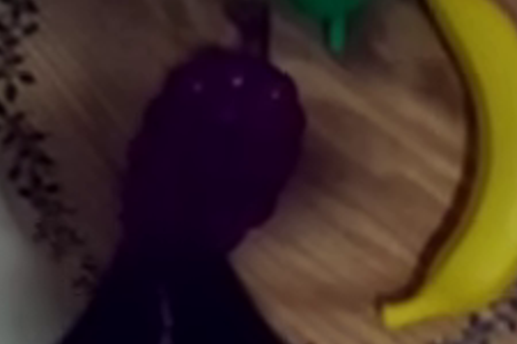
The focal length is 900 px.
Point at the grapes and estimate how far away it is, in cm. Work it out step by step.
Position in the image: (210, 143)
Edge pixels: (144, 110), (288, 182)
Size in pixels = √((288 − 144)² + (182 − 110)²) = 161 px
Actual size ≈ 6.3 cm
Depth = focal length × actual size ÷ size in pixels = 900 × 6.3 ÷ 161 = 35.2 cm
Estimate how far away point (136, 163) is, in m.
0.349
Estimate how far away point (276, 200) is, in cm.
34.5
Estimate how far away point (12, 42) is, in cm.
39.0
